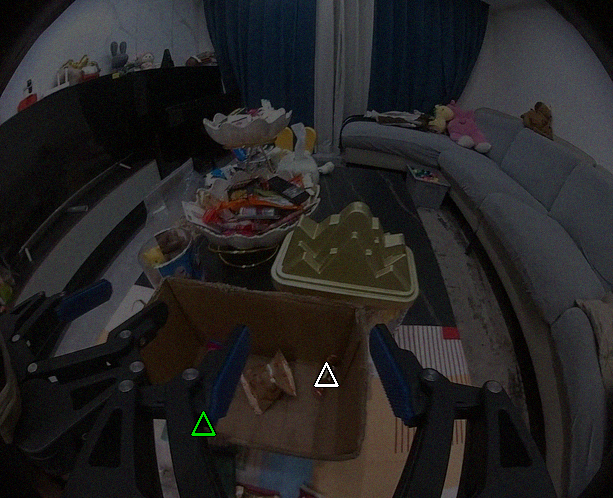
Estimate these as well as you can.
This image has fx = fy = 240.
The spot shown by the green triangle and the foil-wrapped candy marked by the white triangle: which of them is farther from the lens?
the foil-wrapped candy marked by the white triangle
